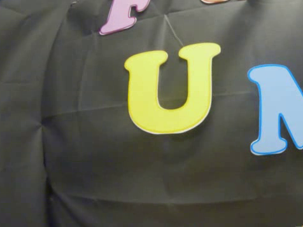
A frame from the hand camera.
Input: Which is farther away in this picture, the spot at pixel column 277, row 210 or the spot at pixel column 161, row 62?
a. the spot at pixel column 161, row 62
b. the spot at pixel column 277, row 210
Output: a
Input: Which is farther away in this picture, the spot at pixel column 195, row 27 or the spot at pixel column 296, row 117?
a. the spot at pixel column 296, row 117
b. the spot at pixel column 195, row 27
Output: b
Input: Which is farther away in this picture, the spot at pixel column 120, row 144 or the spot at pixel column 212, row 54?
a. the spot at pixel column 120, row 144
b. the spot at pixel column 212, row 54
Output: a
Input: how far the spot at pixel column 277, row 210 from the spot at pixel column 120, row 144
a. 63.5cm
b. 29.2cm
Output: a
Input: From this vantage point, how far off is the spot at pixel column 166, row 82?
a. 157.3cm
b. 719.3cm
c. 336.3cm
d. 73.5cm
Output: d
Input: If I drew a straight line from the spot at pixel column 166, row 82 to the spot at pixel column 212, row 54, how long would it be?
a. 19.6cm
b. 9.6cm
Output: a
